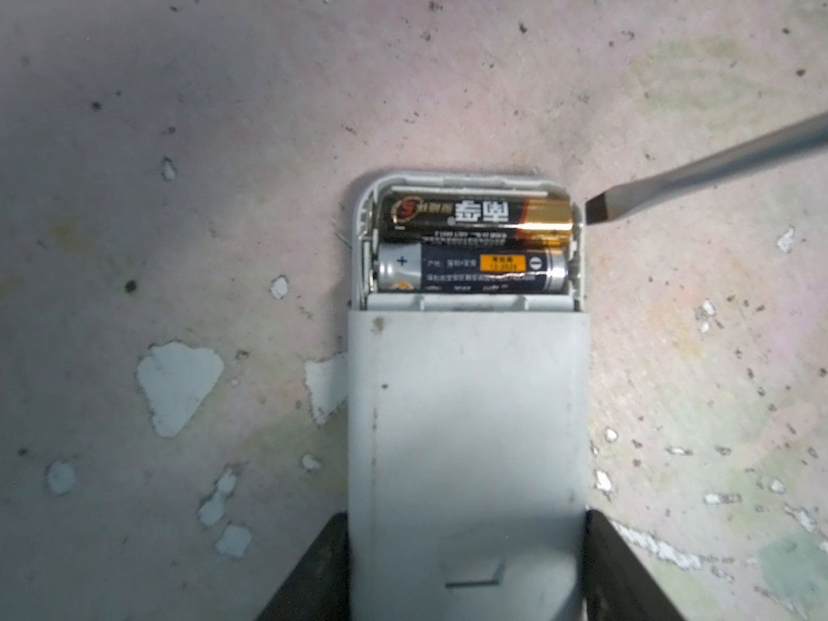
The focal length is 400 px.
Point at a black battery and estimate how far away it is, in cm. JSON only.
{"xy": [414, 265], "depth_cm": 8.9}
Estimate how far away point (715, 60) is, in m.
0.110
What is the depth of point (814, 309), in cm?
11.4
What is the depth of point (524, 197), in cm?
9.5
